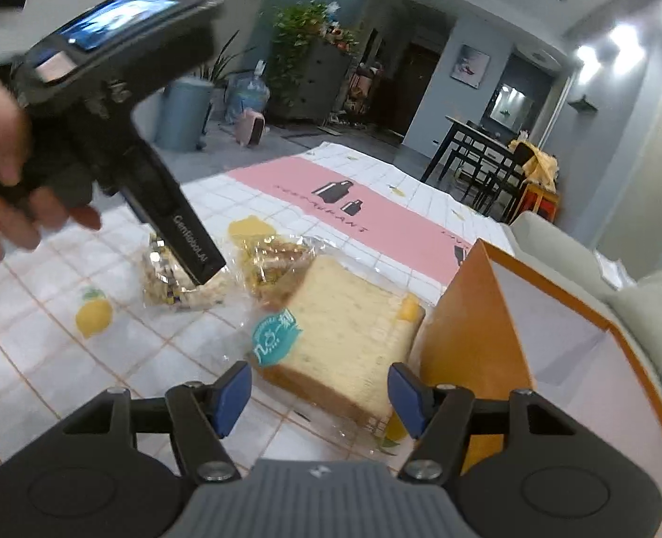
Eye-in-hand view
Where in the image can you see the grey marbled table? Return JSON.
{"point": null}
Between the dark dining table and pixel <572, 329>, what's closest to the camera? Return JSON.
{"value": "pixel <572, 329>"}
Find the orange box and give the pixel. Return JSON.
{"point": [562, 344]}
